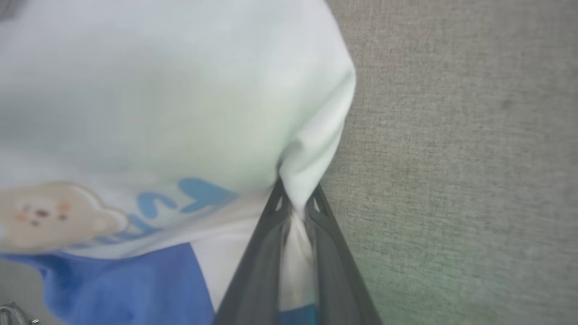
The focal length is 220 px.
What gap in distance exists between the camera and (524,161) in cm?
8.3

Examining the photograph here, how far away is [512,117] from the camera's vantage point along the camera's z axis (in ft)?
0.28

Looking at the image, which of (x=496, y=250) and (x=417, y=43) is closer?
(x=496, y=250)

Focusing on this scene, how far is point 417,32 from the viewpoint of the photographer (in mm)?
103

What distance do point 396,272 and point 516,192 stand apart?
55mm

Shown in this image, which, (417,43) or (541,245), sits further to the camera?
(417,43)

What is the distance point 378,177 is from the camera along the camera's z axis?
0.320 ft

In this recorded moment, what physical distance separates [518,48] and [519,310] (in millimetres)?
104

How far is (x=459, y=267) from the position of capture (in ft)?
0.28

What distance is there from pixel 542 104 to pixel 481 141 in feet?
0.09

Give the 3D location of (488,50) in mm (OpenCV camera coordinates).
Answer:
(86, -49, 94)

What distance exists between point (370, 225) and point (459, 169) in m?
0.04

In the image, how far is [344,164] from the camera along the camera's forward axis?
10.3cm

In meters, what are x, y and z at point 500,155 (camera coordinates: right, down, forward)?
(0.083, -0.002, 0.086)

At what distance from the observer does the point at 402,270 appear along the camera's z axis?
0.295 feet

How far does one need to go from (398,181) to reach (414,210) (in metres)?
0.01

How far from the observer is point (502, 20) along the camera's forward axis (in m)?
0.09

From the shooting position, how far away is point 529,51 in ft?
0.29

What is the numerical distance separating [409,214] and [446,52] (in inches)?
2.91

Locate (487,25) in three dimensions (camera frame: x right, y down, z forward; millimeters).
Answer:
(88, -61, 96)
